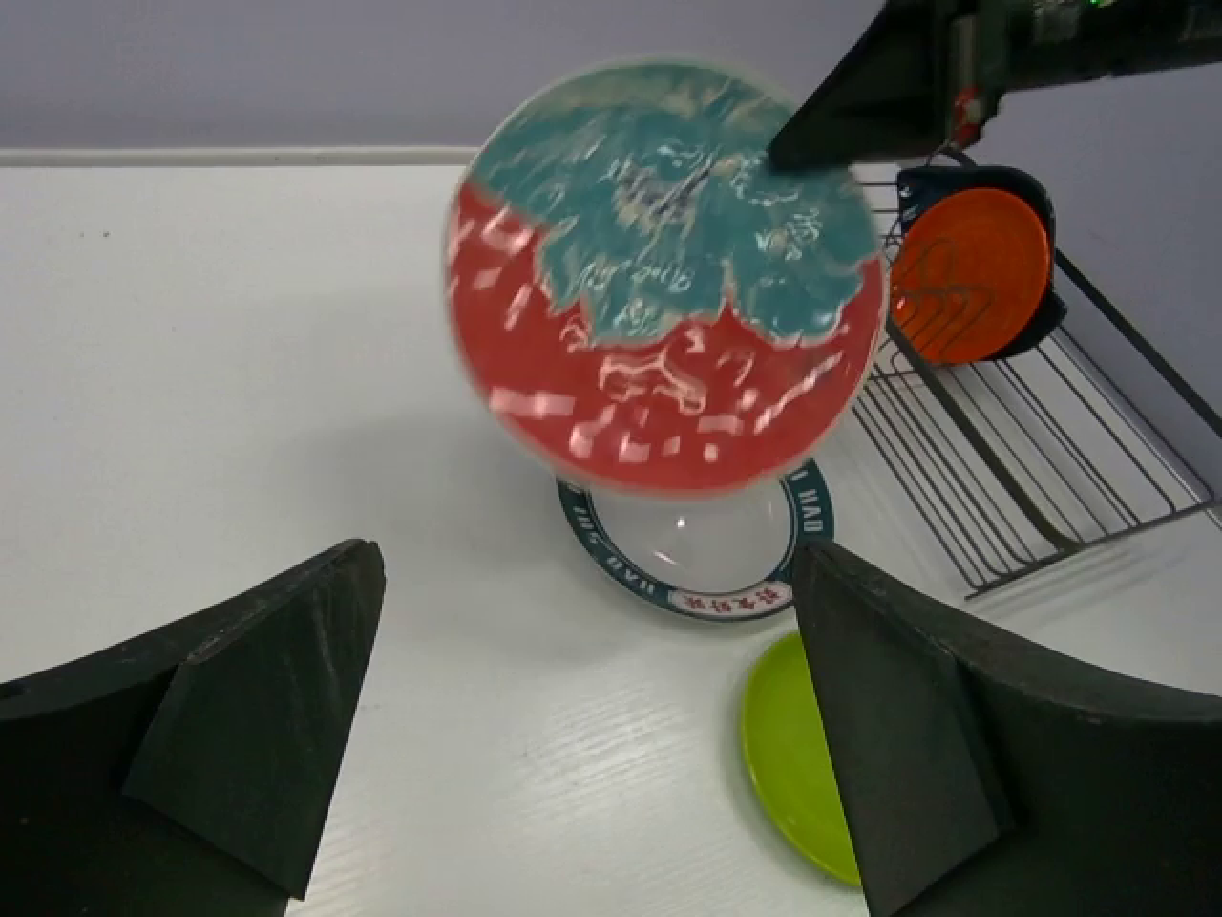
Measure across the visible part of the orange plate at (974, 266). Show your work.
Actual size ≈ 14.5 cm
Edges: (971, 190), (971, 362)
Size in pixels = 362 - 190 = 172 px
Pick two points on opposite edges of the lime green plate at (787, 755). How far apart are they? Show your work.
Actual size ≈ 11.3 cm
Edges: (763, 656), (813, 862)
Size in pixels = √((813 - 763)² + (862 - 656)²) = 212 px
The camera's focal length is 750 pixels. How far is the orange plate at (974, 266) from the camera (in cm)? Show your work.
Depth = focal length · actual size / size in pixels = 750 · 14.5 / 172 = 63.2 cm
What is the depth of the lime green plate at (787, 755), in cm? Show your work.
Depth = focal length · actual size / size in pixels = 750 · 11.3 / 212 = 40.0 cm
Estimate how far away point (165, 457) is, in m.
0.434
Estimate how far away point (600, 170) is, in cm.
35.0
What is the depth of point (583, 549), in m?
0.476
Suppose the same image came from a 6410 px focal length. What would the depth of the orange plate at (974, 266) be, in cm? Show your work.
Depth = focal length · actual size / size in pixels = 6410 · 14.5 / 172 = 540.4 cm
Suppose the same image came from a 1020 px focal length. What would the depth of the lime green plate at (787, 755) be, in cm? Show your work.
Depth = focal length · actual size / size in pixels = 1020 · 11.3 / 212 = 54.4 cm
